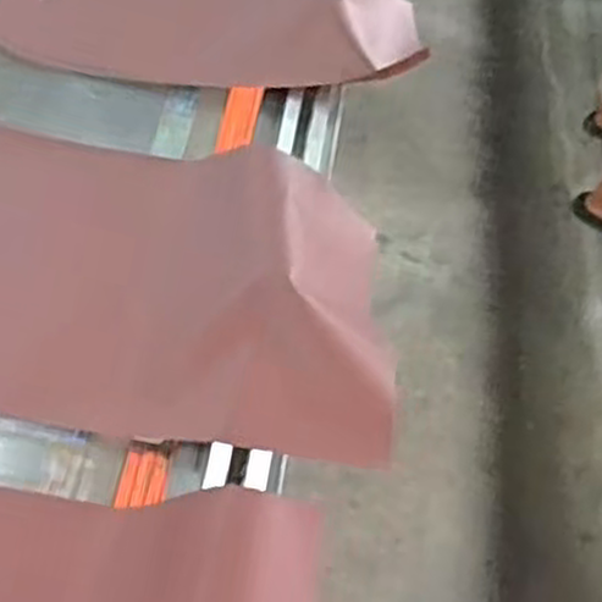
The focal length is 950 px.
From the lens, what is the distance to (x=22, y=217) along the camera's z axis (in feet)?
3.236

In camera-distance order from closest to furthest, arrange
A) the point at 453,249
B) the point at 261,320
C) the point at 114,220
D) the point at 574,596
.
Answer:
the point at 261,320, the point at 114,220, the point at 574,596, the point at 453,249

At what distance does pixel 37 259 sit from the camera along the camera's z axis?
958 mm

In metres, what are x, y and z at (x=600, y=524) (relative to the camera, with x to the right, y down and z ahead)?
(0.508, 0.387, 1.677)

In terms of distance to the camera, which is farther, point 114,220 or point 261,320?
point 114,220

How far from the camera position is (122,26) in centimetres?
127.7

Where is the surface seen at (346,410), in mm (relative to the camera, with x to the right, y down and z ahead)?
(38, 96, 828)

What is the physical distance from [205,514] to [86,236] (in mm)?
363

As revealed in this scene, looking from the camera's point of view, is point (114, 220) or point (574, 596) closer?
point (114, 220)

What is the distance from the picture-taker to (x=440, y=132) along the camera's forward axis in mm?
2504

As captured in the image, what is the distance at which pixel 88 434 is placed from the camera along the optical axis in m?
0.823

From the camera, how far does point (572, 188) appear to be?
7.426 ft

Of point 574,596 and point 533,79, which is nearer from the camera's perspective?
point 574,596

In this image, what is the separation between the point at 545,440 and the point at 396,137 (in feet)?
2.966

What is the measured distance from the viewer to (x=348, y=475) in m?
1.643

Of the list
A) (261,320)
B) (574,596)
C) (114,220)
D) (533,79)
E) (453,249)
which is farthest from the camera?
(533,79)

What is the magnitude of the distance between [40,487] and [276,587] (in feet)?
0.755

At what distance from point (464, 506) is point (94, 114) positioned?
94.0cm

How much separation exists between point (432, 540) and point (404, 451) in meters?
0.160

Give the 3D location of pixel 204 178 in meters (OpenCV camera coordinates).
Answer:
(-0.104, -0.128, 1.016)

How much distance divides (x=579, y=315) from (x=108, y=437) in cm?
143.1

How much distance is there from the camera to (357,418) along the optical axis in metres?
0.826

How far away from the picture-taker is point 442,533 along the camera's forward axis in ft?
5.327
